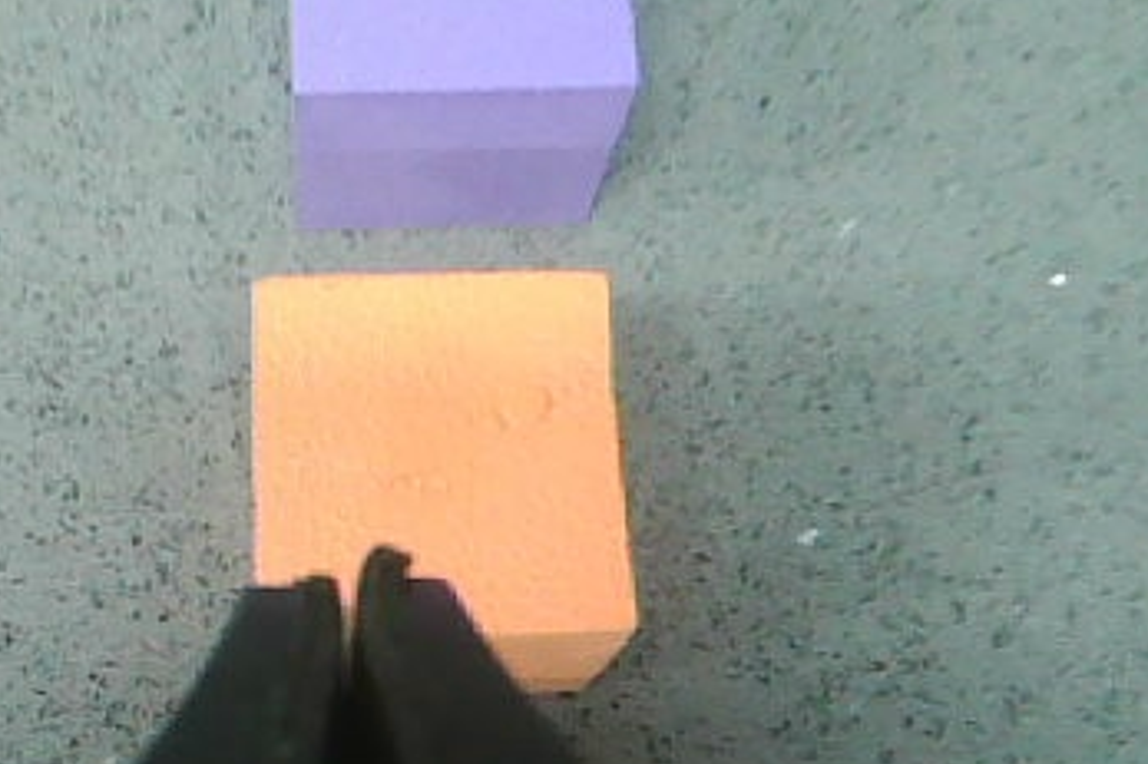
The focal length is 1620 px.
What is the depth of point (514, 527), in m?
0.25
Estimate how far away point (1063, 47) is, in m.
0.35
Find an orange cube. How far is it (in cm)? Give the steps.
Position in the image: (431, 411)
Edge pixels: (256, 487), (620, 478)
Size in the image = sqrt((620 - 256)**2 + (487 - 478)**2) = 364 px
True size ~ 5.7 cm
Distance from the camera = focal length * true size / size in the image = 1620 * 5.7 / 364 = 25.4 cm
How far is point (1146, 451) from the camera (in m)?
0.32
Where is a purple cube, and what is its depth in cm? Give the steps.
Position in the image: (461, 14)
Edge pixels: (294, 14), (631, 5)
Size in the image = sqrt((631 - 294)**2 + (14 - 5)**2) = 337 px
True size ~ 5.9 cm
Distance from the camera = focal length * true size / size in the image = 1620 * 5.9 / 337 = 28.4 cm
